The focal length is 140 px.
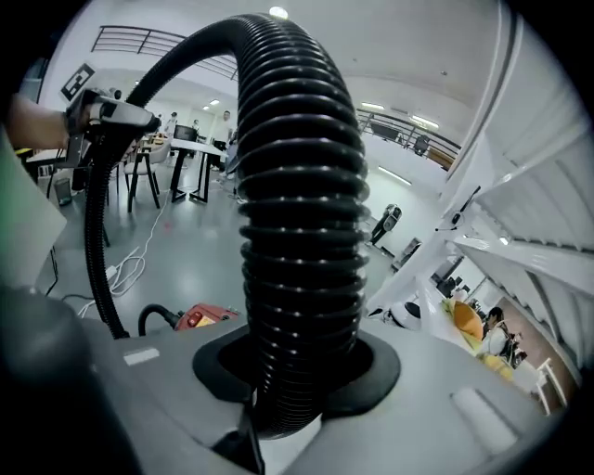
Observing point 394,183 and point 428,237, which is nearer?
point 428,237

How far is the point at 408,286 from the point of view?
113.5 cm

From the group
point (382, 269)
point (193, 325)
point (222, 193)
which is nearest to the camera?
point (193, 325)

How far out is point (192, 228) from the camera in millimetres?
1304

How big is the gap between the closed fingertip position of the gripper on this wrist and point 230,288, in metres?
1.082

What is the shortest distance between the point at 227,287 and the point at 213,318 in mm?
638

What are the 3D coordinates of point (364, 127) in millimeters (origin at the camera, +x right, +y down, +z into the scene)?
(2167, -3680, 3553)

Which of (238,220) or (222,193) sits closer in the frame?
(238,220)

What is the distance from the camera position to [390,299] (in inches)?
49.28

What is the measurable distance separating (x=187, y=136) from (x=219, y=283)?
11.343 ft

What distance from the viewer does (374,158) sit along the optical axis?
4.126 m

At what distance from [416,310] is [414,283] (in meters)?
0.414

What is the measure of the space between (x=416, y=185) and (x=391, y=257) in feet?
8.329

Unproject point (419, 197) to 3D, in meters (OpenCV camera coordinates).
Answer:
(3.861, -1.400, 3.524)

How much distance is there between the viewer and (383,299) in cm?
131.4

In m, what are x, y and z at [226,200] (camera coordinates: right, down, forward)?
(-1.198, -0.689, 2.201)

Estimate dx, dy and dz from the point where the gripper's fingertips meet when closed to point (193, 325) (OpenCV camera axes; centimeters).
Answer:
(-34.3, 23.1, 26.2)

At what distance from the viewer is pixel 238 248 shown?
1432 millimetres

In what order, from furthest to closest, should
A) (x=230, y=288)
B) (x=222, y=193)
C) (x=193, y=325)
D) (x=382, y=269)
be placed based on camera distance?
(x=382, y=269) → (x=222, y=193) → (x=230, y=288) → (x=193, y=325)

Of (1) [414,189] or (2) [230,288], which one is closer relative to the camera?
(2) [230,288]

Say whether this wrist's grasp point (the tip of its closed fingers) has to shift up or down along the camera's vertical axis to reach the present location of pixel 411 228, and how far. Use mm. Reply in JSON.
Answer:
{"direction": "up", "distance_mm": 457}

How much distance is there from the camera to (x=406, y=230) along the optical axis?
12.835ft

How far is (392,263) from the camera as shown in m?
3.782

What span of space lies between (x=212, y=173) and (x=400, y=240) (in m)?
6.008

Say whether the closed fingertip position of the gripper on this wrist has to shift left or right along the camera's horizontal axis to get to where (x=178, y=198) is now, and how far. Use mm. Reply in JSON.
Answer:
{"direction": "left", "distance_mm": 1617}

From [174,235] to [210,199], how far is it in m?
1.067

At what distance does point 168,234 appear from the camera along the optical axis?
1070mm
